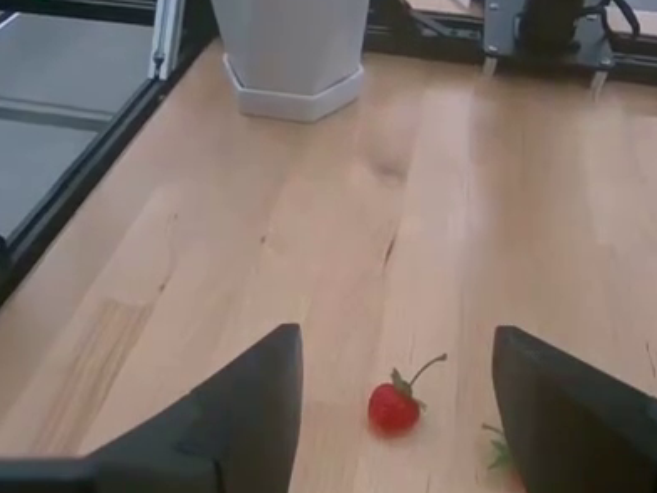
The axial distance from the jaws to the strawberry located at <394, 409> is 14.1 centimetres.
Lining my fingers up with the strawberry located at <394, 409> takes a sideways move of 1.7 centimetres to the right.
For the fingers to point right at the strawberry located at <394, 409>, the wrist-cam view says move down.
